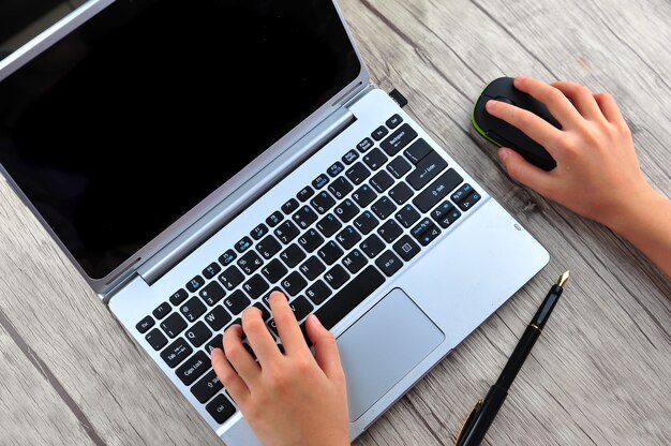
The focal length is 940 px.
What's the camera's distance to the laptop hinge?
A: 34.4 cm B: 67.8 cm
B: 67.8 cm
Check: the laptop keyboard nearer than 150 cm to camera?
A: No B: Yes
B: Yes
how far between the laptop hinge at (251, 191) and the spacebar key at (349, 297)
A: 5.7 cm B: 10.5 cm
B: 10.5 cm
